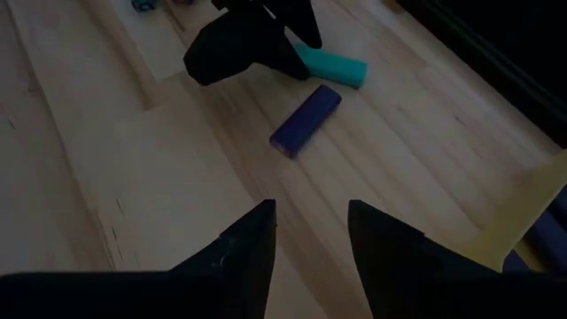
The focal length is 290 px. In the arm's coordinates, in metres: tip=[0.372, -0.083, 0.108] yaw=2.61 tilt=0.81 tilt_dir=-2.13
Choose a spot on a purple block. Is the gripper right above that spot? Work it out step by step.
Purple block: at (310, 115)
Going straight down, the gripper lands at: (296, 254)
Gap right in the image: about 0.014 m
Gap up in the image: about 0.117 m
Image right, in the arm's axes = (cos(yaw), sin(yaw)) = (cos(2.61), sin(2.61)) = (-0.862, 0.507)
Image up, in the arm's axes = (-sin(yaw), cos(yaw)) = (-0.507, -0.862)
Move = gap right * image right + gap up * image up = 0.014 * (-0.862, 0.507) + 0.117 * (-0.507, -0.862) = (-0.071, -0.094) m
New position = tip + move = (0.372, -0.083) + (-0.071, -0.094) = (0.301, -0.177) m
Length of the move = sqrt((-0.071)^2 + (-0.094)^2) = 0.118 m
Lined up (within 0.02 m)? 0.118 >= 0.02, so no
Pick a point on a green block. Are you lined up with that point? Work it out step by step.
Green block: at (333, 67)
Going straight down, the gripper lands at: (296, 254)
Gap right in the image: about 0.038 m
Gap up in the image: about 0.172 m
Image right, in the arm's axes = (cos(yaw), sin(yaw)) = (cos(2.61), sin(2.61)) = (-0.862, 0.507)
Image up, in the arm's axes = (-sin(yaw), cos(yaw)) = (-0.507, -0.862)
Move = gap right * image right + gap up * image up = 0.038 * (-0.862, 0.507) + 0.172 * (-0.507, -0.862) = (-0.120, -0.129) m
New position = tip + move = (0.372, -0.083) + (-0.120, -0.129) = (0.252, -0.212) m
Length of the move = sqrt((-0.120)^2 + (-0.129)^2) = 0.176 m
Lined up (within 0.02 m)? 0.176 >= 0.02, so no
